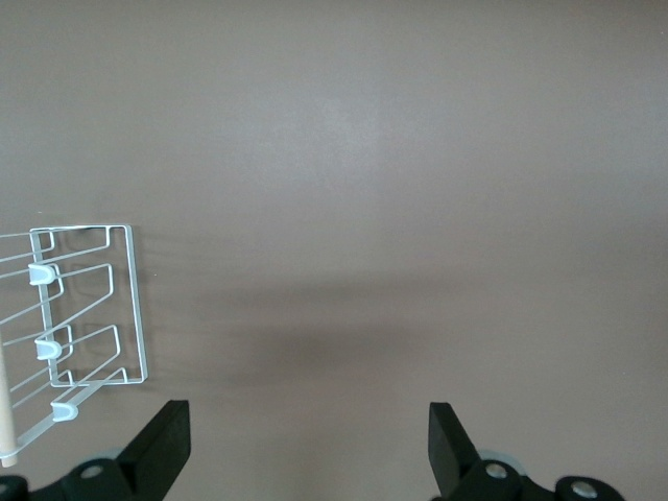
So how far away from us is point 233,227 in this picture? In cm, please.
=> 55.3 centimetres
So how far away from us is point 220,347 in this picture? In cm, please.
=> 57.8 centimetres
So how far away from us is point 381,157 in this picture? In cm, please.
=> 54.1 centimetres
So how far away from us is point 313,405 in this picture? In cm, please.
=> 59.3 centimetres
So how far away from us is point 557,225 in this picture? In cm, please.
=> 55.8 centimetres
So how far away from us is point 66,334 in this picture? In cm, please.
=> 57.4 centimetres
